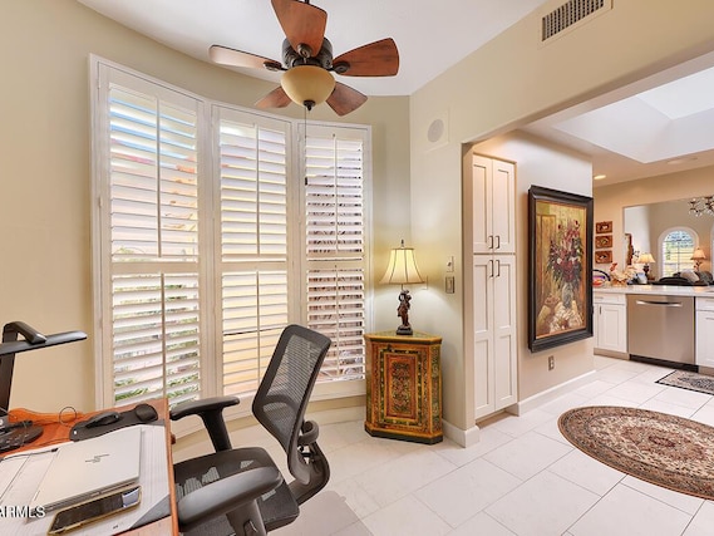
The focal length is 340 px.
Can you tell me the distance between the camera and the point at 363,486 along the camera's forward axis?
2112 millimetres

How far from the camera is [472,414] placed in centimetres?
260

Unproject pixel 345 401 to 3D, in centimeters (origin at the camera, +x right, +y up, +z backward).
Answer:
(-10, -118, -299)

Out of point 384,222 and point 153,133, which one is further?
point 384,222

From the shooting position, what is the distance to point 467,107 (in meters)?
2.43

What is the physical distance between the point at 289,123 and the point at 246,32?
2.29ft

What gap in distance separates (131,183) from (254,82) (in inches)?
49.0

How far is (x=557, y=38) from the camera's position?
1.84 meters

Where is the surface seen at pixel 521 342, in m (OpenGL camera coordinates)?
(1.50, -0.68, -3.08)

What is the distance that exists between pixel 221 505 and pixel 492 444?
7.67ft

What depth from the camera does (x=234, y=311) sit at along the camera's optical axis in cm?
251

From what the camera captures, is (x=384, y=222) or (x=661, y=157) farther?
(x=661, y=157)

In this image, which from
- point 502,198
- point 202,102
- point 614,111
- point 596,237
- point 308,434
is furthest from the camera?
point 596,237

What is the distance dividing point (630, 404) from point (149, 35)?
196 inches

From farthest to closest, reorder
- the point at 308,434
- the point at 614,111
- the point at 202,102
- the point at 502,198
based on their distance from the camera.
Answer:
the point at 614,111, the point at 502,198, the point at 202,102, the point at 308,434

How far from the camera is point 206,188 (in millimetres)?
2381

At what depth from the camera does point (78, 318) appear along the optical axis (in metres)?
1.89

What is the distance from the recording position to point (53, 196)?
179 centimetres

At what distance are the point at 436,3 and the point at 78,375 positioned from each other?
2918 mm

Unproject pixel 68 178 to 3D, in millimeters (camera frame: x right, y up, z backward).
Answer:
(-1579, 486, -1844)

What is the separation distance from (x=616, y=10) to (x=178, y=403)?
3.31 meters

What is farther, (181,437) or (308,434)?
(181,437)

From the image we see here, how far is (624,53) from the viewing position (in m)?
1.58
